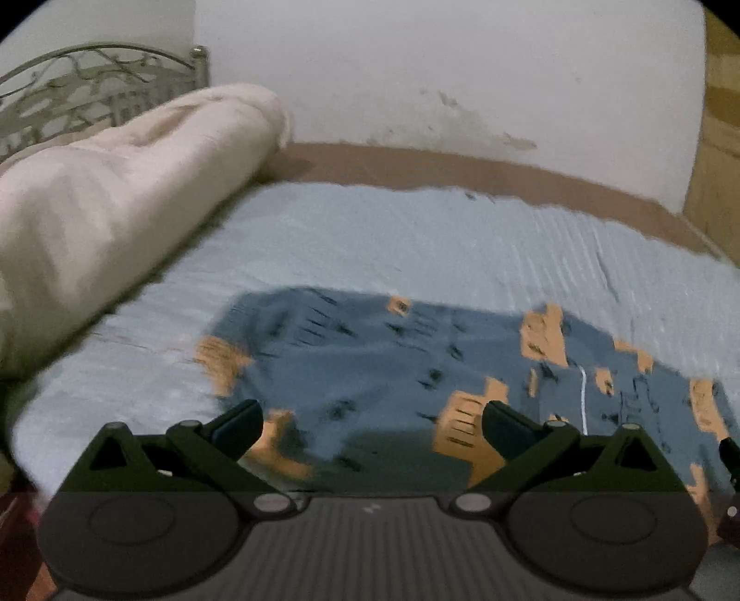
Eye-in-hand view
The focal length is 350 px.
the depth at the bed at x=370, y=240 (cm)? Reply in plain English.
The depth of the bed at x=370, y=240 is 42.4 centimetres.
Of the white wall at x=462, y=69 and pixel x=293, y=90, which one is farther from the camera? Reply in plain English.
Of pixel x=293, y=90 and the white wall at x=462, y=69, the one sitting further away is pixel x=293, y=90.
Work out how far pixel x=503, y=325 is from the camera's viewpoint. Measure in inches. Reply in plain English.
Pixel x=503, y=325 is at a depth of 10.9 inches.
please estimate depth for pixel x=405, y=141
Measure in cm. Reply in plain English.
Relative to the camera, pixel x=405, y=141 sits at a depth of 125.5 centimetres.
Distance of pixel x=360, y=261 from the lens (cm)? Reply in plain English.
In camera coordinates, pixel x=360, y=261 has a depth of 38.3 centimetres.
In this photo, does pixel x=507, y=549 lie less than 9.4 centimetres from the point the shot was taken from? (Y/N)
Y
